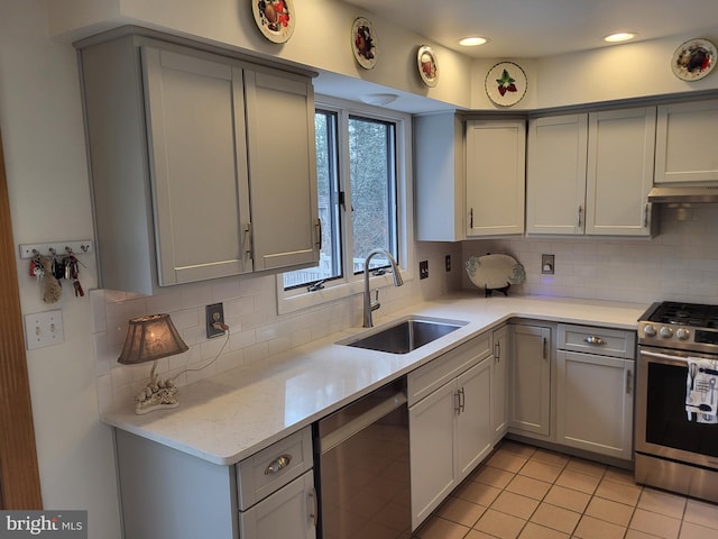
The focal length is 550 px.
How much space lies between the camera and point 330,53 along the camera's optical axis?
2.18 m

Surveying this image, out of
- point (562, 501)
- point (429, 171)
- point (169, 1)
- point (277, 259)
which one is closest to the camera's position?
point (169, 1)

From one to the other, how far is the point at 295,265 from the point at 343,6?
1086 mm

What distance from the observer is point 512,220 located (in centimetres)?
349

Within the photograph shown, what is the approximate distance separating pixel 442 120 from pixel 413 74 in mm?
659

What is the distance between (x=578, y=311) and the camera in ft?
10.7

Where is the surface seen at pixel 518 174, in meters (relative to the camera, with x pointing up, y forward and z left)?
(0.60, 3.46, -1.02)

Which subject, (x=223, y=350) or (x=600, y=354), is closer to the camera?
(x=223, y=350)

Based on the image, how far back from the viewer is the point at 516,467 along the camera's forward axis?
10.4 ft

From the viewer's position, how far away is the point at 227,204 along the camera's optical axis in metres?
1.87

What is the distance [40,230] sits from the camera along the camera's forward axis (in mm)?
1684

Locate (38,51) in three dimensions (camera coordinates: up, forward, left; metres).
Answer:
(0.67, 1.66, 0.98)

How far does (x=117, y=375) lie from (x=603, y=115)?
9.50 feet

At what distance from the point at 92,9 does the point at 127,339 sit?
1.01 metres

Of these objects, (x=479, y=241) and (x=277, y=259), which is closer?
(x=277, y=259)

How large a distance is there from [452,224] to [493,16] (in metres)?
1.23

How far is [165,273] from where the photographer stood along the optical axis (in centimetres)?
170

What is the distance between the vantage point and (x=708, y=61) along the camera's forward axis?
2775mm

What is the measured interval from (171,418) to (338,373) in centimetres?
68

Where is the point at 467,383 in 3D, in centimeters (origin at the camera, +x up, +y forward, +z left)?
(-60, 285, -57)

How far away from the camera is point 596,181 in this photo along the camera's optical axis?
3.24 meters

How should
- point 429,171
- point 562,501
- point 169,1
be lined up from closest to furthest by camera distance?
point 169,1 < point 562,501 < point 429,171

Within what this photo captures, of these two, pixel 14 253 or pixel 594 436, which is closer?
pixel 14 253
